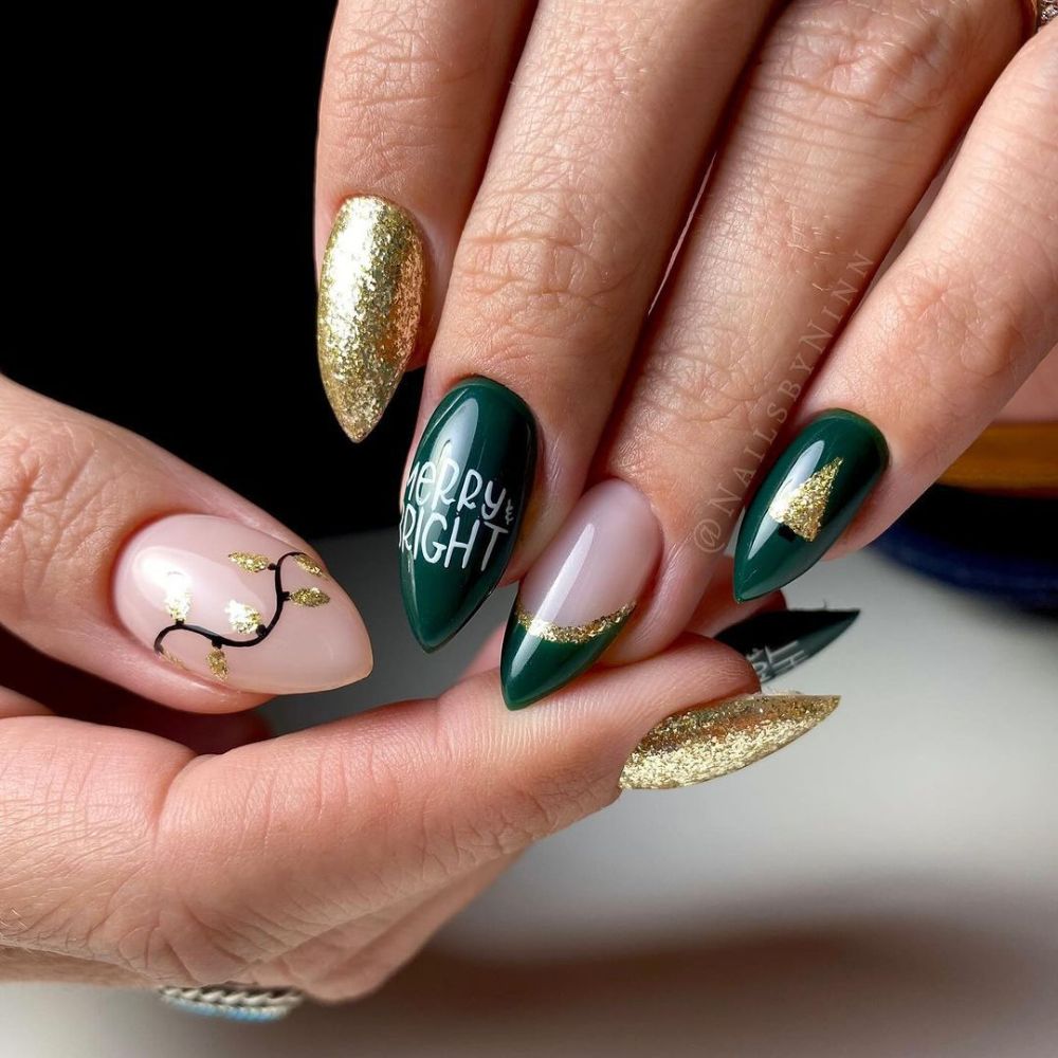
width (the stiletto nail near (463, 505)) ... 1 centimeter
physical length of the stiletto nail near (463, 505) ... 2 centimeters
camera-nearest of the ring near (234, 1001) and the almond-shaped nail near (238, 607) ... the almond-shaped nail
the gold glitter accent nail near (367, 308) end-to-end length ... 2 centimeters
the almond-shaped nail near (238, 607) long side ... 2 centimeters
